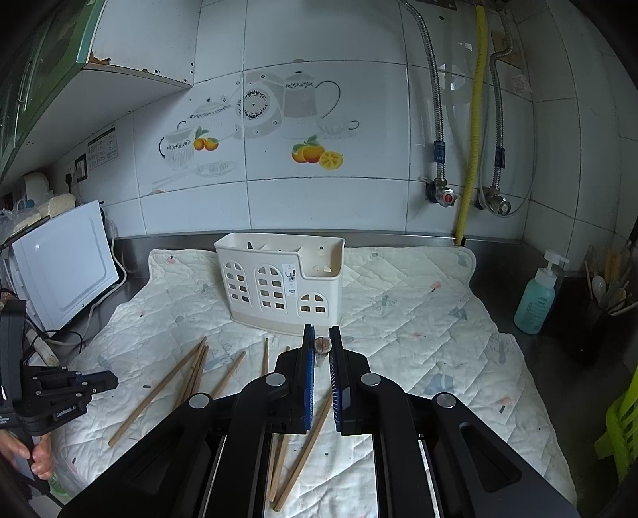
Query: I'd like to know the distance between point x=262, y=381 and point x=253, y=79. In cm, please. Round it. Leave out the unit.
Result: 53
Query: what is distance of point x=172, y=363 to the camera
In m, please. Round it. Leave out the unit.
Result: 0.31
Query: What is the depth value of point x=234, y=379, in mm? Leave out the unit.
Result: 294
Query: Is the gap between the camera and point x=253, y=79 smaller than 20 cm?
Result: no
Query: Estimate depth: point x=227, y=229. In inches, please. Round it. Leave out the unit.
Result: 21
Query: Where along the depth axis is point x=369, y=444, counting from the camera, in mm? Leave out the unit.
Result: 209
